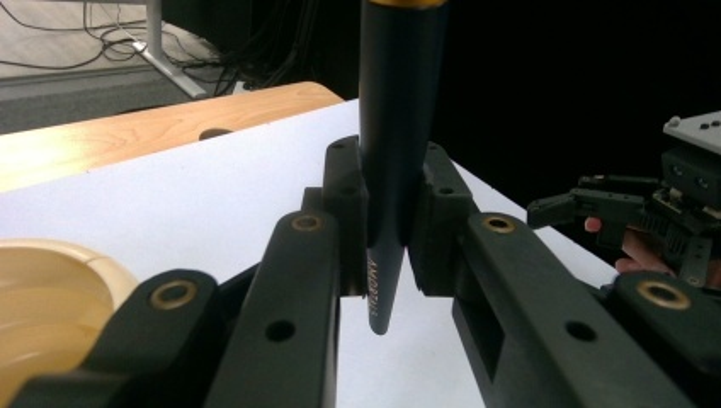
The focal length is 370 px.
**Does the camera see point column 62, row 228 from a shorter distance than point column 335, row 87? True or false?**
True.

**Point column 70, row 33 is how far from the camera? No need to be exact. Spell it out.**
One hundred sixty-one centimetres.

**Please report the distance between the lens and point column 199, row 209. No need to be exact. Spell it out.**
Thirty-two centimetres.

